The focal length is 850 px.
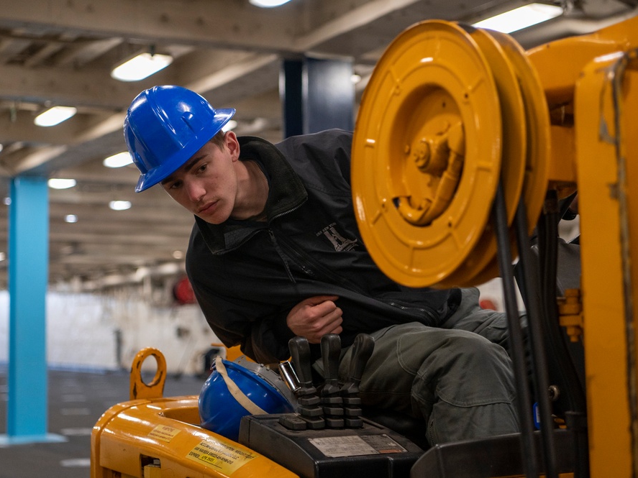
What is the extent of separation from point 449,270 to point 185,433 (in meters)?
0.98

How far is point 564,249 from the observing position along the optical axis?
68.0 inches

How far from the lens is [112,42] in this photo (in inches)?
268

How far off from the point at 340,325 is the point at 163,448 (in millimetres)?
517

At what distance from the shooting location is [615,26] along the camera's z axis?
48.2 inches

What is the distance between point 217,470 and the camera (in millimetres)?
1699

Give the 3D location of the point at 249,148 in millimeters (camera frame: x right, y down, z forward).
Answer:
(-188, -244, 2274)

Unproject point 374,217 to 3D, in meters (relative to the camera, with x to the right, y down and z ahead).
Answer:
(0.09, -0.04, 1.43)

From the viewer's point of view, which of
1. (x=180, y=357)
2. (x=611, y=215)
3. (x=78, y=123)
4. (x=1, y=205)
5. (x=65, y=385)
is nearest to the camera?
(x=611, y=215)

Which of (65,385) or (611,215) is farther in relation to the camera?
(65,385)

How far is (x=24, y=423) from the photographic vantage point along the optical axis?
9.51 meters

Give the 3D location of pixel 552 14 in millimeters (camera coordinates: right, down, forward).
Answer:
(1520, -1464, 5529)

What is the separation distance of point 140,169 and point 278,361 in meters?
0.63

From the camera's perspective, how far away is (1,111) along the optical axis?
334 inches

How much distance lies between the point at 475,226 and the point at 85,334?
26588mm

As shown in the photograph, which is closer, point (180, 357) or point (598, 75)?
point (598, 75)

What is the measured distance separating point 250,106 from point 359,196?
674 cm

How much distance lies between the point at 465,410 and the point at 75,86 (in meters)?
6.26

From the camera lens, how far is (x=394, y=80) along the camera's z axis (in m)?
1.41

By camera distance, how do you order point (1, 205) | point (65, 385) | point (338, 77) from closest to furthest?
1. point (338, 77)
2. point (1, 205)
3. point (65, 385)

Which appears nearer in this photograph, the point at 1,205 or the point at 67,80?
the point at 67,80

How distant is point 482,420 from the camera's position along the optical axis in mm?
1578

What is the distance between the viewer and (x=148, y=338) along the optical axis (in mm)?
23367
